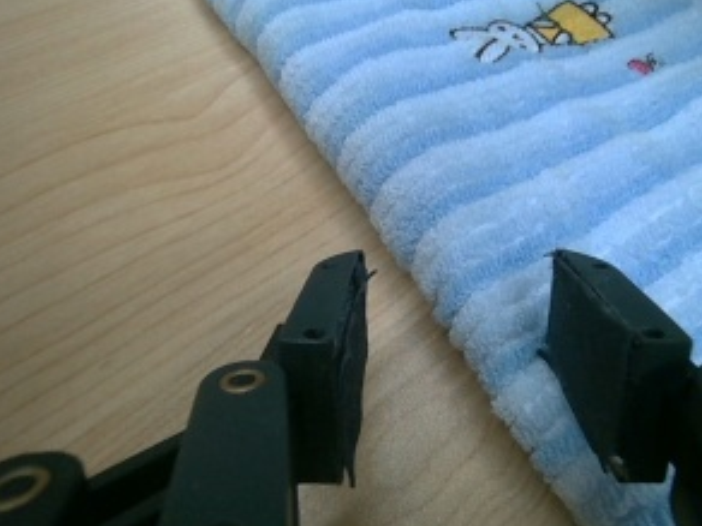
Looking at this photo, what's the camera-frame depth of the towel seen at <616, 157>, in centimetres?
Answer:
roughly 13.3 centimetres
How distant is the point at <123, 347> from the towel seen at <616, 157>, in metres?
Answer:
roughly 0.134 metres
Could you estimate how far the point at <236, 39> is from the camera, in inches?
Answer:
roughly 7.5 inches
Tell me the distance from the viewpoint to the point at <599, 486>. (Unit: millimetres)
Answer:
roughly 81 millimetres
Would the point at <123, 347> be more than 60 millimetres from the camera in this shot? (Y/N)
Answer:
Y
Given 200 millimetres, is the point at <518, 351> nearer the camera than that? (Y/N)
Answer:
Y
